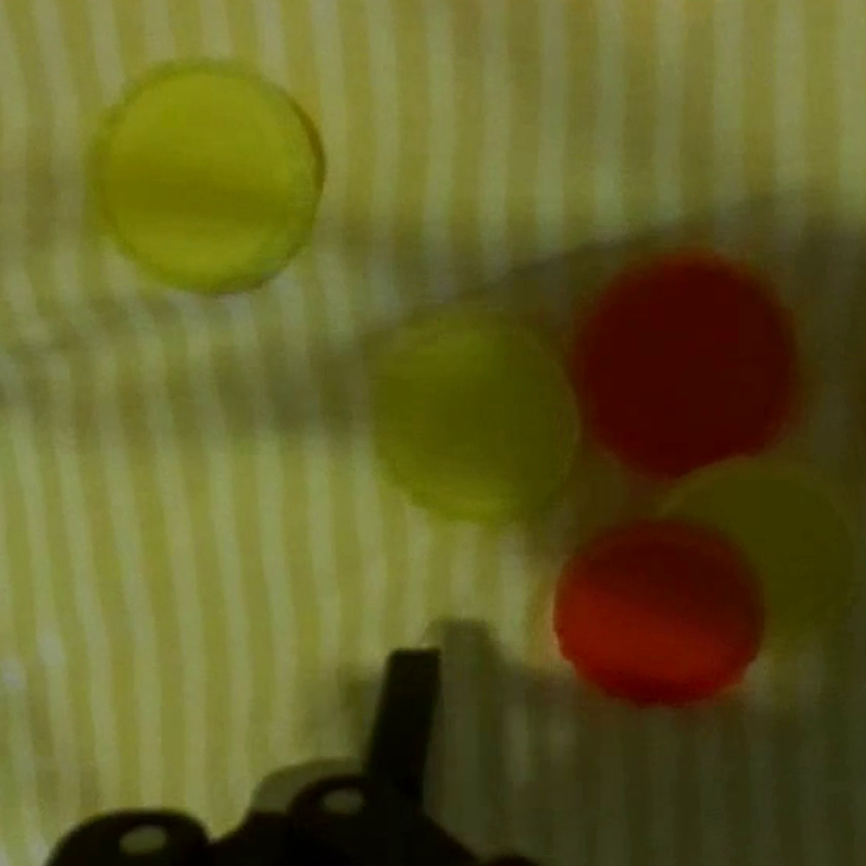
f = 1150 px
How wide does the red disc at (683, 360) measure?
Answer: Roughly 32 mm
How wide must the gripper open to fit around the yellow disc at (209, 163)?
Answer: Roughly 33 mm
